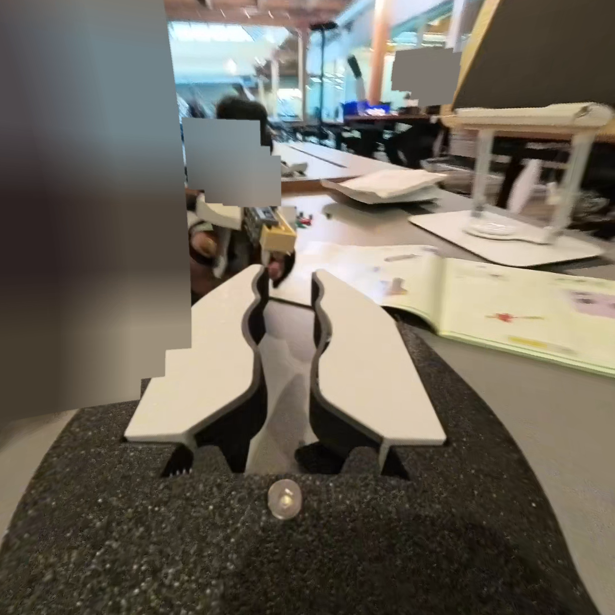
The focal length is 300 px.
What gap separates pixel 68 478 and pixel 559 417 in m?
0.255

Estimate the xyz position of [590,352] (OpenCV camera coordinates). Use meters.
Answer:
(0.220, 0.034, 0.252)

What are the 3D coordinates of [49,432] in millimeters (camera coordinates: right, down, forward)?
(-166, 80, 184)

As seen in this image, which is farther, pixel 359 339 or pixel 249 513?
pixel 359 339

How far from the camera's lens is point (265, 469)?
170 mm

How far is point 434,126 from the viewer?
309.2 cm

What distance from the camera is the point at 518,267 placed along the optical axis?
0.390 m

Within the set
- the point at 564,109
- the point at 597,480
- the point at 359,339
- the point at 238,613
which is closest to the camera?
the point at 238,613

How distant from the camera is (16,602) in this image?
4.0 centimetres

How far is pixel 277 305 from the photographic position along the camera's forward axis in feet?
1.019

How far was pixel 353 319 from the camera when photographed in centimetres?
9.7

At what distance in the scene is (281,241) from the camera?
144mm

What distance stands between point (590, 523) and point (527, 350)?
0.414 ft

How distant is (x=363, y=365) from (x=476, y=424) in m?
0.027

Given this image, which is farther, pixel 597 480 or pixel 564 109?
pixel 564 109

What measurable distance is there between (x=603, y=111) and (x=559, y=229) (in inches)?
5.90

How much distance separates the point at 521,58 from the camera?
392mm

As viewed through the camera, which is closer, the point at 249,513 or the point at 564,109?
the point at 249,513

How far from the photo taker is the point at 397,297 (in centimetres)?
28.9

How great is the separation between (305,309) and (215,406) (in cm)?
23.9

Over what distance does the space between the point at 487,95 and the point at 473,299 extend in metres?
0.331

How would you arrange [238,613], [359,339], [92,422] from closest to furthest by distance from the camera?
1. [238,613]
2. [92,422]
3. [359,339]

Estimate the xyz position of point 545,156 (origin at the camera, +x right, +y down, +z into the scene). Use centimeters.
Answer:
(130.3, -83.4, 169.7)
